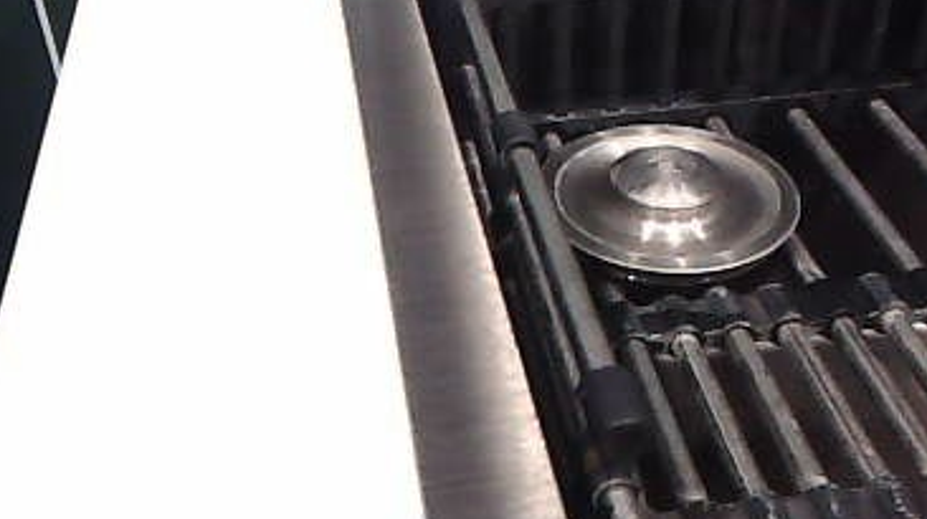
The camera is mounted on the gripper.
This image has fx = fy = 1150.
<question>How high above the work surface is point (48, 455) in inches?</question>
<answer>Approximately 0.0 in.</answer>
